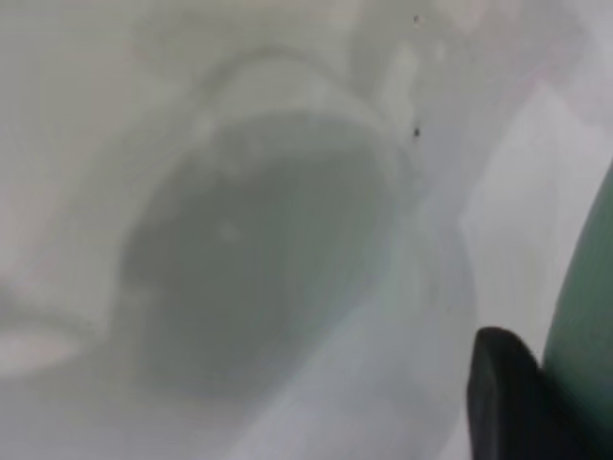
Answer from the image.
* **est. distance the surface at x=34, y=399 to the surface at x=423, y=386 (cm):** 19.0
* **the surface at x=582, y=104 depth from viewpoint (cm):** 44.1
* **farther from viewpoint the surface at x=423, y=386 vs the surface at x=124, y=78:** surface at x=423, y=386
* **which farther the surface at x=439, y=221 or the surface at x=190, y=201:** surface at x=439, y=221
* **real distance the surface at x=582, y=104 to the surface at x=124, y=78 (cm):** 34.7
* **camera-to-surface at x=34, y=399 distance (cm):** 19.9
* **estimated 3D distance, the surface at x=159, y=276 to the surface at x=190, y=201 (cm):** 3.4
* **the surface at x=159, y=276 distance from lens (cm):** 23.0
